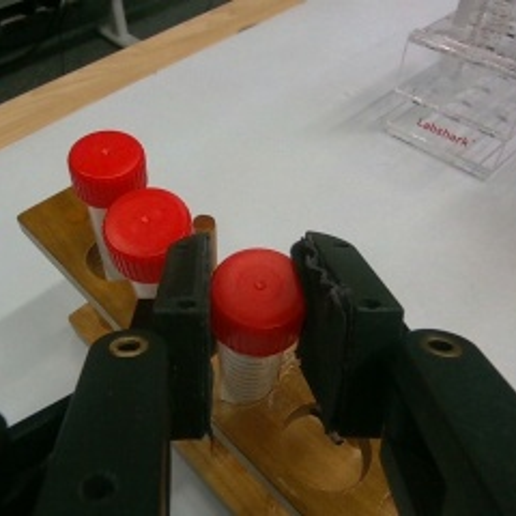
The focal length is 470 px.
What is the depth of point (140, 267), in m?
0.094
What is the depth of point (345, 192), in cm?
30.4
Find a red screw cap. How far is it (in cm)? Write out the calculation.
Position in the image: (147, 218)
Opposite edges: (119, 266), (169, 191)
Size in pixels = √((169 - 119)² + (266 - 191)²) = 90 px
Actual size ≈ 1.9 cm
Depth = focal length · actual size / size in pixels = 470 · 1.9 / 90 = 9.9 cm
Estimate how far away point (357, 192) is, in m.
0.303
